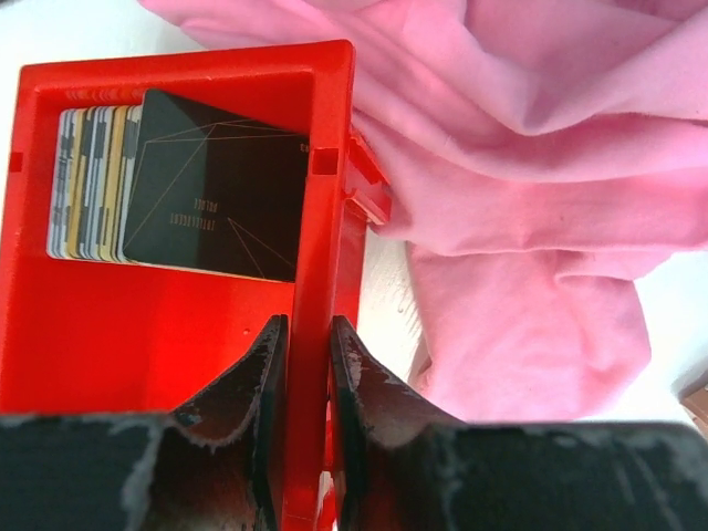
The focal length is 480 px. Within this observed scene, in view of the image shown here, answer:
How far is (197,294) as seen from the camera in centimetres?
20.5

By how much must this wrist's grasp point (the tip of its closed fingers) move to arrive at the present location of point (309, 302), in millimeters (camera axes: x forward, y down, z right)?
(-25, -9, 2)

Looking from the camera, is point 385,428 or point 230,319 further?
point 230,319

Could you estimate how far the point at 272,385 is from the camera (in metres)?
0.092

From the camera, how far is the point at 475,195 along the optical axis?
0.202 metres

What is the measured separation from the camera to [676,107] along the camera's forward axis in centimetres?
15.5

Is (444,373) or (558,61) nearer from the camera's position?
(558,61)

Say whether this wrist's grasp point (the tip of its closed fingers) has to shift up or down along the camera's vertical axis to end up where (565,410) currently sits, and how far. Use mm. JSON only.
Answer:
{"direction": "down", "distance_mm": 55}

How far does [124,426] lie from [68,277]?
0.164 metres

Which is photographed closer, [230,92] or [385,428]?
[385,428]

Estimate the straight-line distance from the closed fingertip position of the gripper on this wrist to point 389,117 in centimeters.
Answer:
7.9

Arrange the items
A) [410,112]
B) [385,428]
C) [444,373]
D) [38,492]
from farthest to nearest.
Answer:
[444,373] > [410,112] > [385,428] > [38,492]

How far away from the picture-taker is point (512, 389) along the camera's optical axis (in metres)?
0.248

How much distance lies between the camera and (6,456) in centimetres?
3.0

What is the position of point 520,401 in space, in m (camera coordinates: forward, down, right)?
(0.250, 0.069, 0.084)

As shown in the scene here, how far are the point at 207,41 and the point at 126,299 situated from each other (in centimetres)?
11.3

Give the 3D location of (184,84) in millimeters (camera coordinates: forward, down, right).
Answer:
(141, -55, -52)

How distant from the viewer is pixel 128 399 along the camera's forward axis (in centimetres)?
19.2

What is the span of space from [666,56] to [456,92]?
6.0 centimetres

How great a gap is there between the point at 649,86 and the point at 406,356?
156mm

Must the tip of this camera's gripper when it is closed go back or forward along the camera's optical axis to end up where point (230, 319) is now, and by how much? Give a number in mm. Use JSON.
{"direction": "forward", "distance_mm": 55}

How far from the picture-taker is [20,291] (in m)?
0.154

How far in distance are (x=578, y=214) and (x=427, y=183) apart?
0.063 metres

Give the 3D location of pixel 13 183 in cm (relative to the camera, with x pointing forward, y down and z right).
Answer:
(15.3, -2.8, -11.6)

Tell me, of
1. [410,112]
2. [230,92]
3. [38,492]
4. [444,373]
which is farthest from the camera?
[444,373]

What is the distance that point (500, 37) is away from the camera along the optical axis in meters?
0.184

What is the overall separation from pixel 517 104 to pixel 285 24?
3.70 inches
